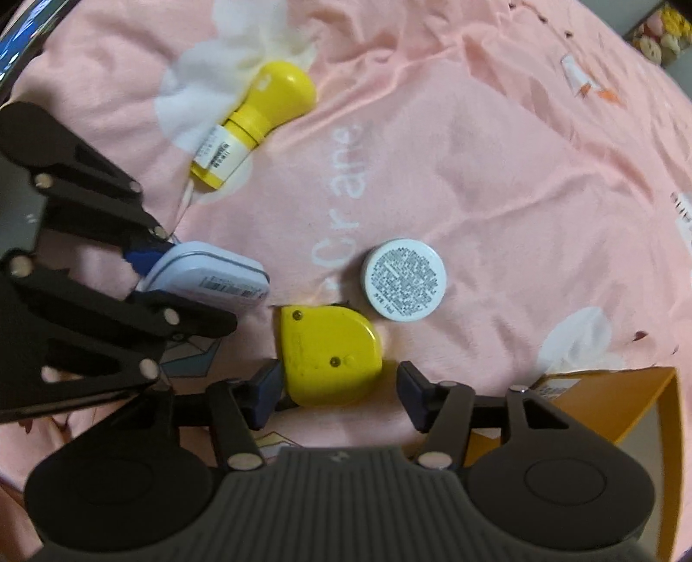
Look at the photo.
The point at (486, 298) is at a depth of 17.2 centimetres.
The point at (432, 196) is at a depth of 17.5 centimetres.
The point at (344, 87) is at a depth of 17.2 centimetres.
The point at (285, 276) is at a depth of 16.5 centimetres.
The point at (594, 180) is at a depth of 18.0 centimetres.
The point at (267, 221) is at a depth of 16.0 centimetres.
